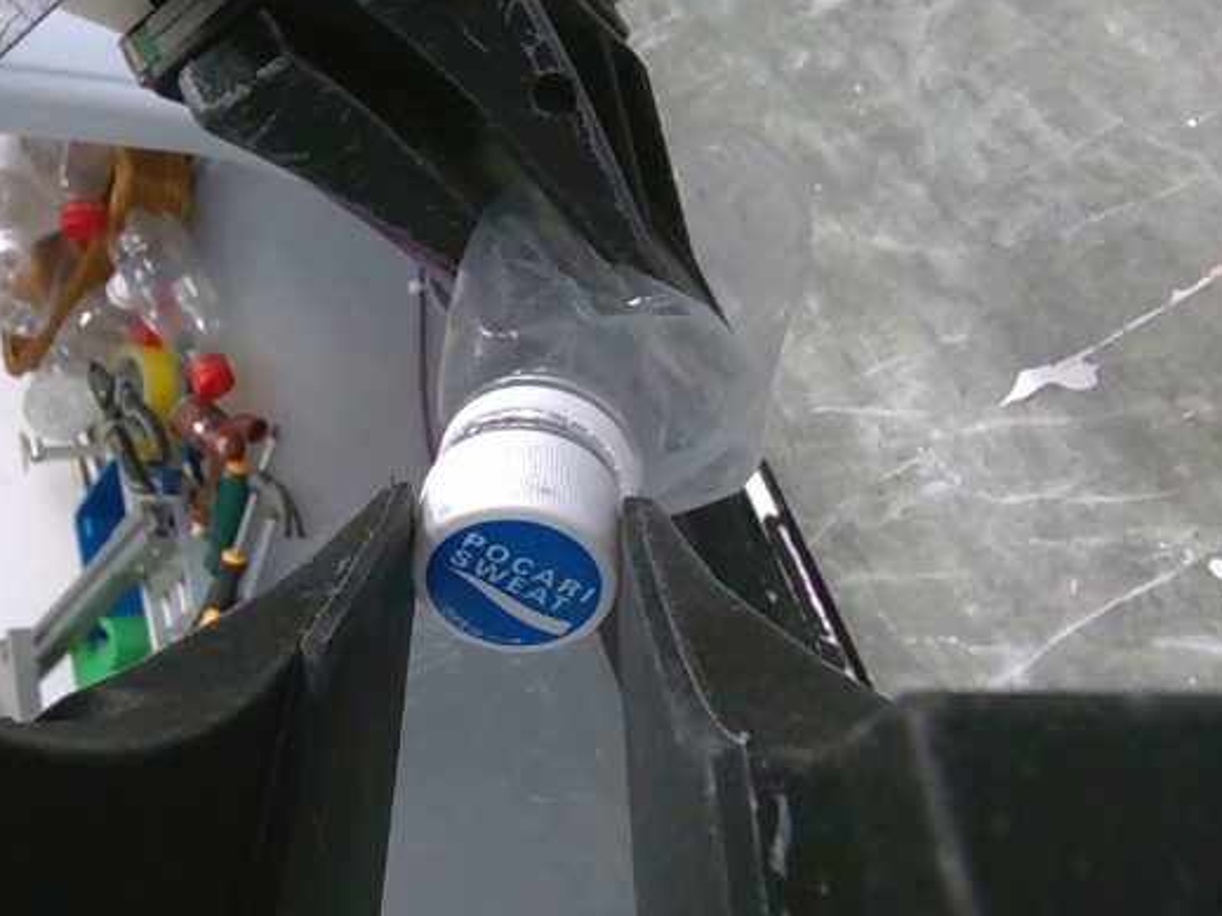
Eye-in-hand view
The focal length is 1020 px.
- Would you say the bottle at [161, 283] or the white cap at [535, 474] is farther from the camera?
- the bottle
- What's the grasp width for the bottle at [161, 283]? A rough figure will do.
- around 6 centimetres
